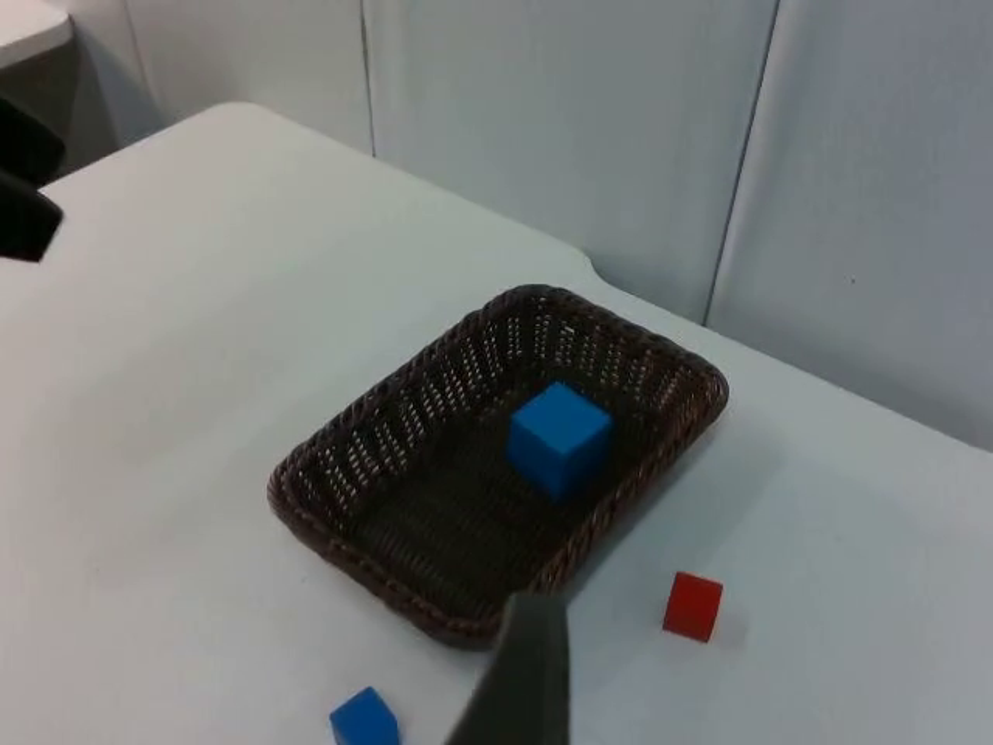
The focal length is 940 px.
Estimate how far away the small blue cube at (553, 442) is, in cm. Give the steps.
True size ≈ 7.1 cm
Edges: (525, 477), (589, 401)
Size in the image = √((589 - 525)² + (477 - 401)²) = 99 px
Distance from the camera = focal length · true size / size in the image = 940 · 7.1 / 99 = 67.4 cm
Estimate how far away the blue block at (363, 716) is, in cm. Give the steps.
True size ≈ 3.4 cm
Edges: (331, 716), (393, 716)
Size in the image = 393 - 331 = 62 px
Distance from the camera = focal length · true size / size in the image = 940 · 3.4 / 62 = 51.5 cm
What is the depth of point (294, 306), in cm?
83.2
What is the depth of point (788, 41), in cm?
65.0
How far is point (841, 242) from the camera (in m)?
0.719
